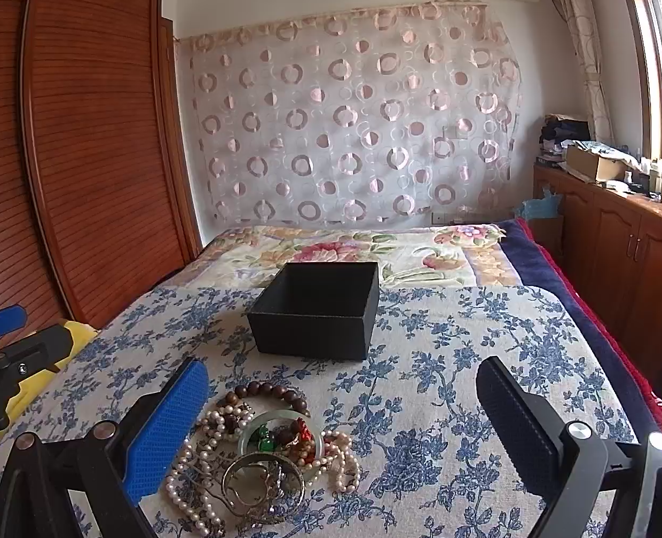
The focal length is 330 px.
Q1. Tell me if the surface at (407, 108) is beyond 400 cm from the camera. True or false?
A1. False

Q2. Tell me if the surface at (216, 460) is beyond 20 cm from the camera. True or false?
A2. True

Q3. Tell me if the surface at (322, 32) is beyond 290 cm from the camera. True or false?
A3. False

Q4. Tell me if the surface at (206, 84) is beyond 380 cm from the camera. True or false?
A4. False

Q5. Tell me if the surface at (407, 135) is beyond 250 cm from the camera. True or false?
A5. False

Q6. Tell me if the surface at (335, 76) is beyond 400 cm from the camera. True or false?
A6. False

